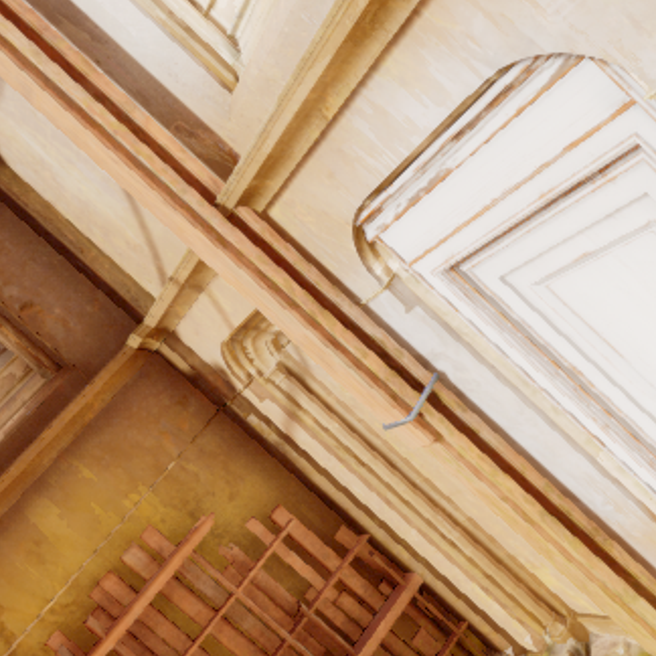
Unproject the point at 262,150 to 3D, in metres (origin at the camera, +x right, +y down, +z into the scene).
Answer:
(-0.29, -0.81, 2.82)

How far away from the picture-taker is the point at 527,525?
3566mm

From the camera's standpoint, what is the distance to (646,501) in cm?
355

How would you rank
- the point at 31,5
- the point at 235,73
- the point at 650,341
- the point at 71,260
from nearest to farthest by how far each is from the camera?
the point at 650,341, the point at 235,73, the point at 31,5, the point at 71,260

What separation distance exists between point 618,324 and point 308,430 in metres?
2.95

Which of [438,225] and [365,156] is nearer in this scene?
[365,156]

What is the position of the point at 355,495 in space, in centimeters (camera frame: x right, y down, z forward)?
(23, 132, 554)

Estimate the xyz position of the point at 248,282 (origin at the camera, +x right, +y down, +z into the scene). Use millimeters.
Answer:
(-406, -251, 3304)

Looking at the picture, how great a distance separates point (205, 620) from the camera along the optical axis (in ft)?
18.0

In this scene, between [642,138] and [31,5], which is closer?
[642,138]

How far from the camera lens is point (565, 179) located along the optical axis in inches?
92.1

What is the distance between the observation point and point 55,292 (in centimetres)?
556

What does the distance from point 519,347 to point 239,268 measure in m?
1.43

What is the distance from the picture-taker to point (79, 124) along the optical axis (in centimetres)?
312

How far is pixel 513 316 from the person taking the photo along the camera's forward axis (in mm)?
3167

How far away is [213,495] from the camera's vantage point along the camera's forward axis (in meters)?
5.55

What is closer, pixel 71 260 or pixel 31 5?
pixel 31 5

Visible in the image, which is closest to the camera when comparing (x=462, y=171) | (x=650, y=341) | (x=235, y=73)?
(x=462, y=171)

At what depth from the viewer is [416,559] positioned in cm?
562

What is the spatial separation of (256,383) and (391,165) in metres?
2.98

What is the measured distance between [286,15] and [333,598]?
184 inches

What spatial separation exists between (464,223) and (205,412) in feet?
11.2

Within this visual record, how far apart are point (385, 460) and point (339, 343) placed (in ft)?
7.60
